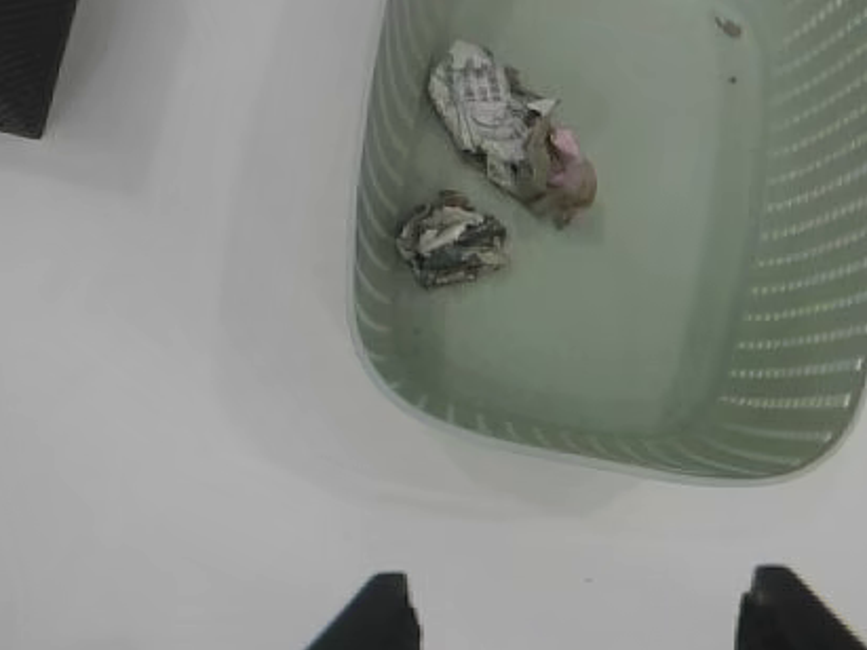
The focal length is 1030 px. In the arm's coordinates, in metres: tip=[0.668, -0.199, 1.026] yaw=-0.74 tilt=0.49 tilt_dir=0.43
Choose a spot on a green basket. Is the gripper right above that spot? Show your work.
Green basket: at (855, 193)
Spot straight below the gripper: (420, 474)
Error right in the image ≈ 0.136 m
Error up in the image ≈ 0.092 m
Image right, in the arm's axes = (cos(yaw), sin(yaw)) = (cos(-0.74), sin(-0.74)) = (0.738, -0.674)
Image up, in the arm's axes = (-sin(yaw), cos(yaw)) = (0.674, 0.738)
Move = error right × image right + error up × image up = 0.136 × (0.738, -0.674) + 0.092 × (0.674, 0.738) = (0.162, -0.024) m
Goal = tip + move = (0.668, -0.199) + (0.162, -0.024) = (0.830, -0.223) m
Length of the move = √(0.162² + (-0.024)²) = 0.164 m
Lined up (within 0.02 m)? 0.164 ≥ 0.02, so no
